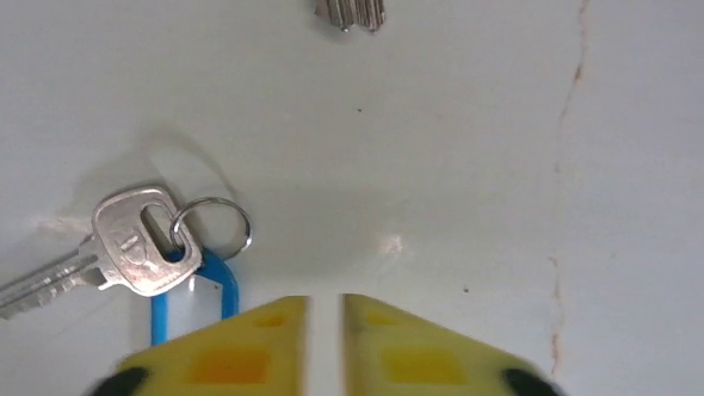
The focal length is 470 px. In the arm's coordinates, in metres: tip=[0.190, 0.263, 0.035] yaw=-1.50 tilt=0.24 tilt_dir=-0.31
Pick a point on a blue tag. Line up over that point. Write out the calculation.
Blue tag: at (227, 286)
Going straight down, the gripper lands at: (318, 268)
Error right in the image: about -0.022 m
Error up in the image: about -0.003 m
Image right, in the arm's axes = (cos(yaw), sin(yaw)) = (cos(-1.50), sin(-1.50)) = (0.071, -0.997)
Image up, in the arm's axes = (-sin(yaw), cos(yaw)) = (0.997, 0.071)
Move = error right * image right + error up * image up = -0.022 * (0.071, -0.997) + (-0.003) * (0.997, 0.071) = (-0.005, 0.022) m
Target = tip + move = (0.190, 0.263) + (-0.005, 0.022) = (0.185, 0.285) m
Distance to move = sqrt((-0.005)^2 + 0.022^2) = 0.023 m
Already lined up (within 0.02 m)? 0.023 >= 0.02, so no
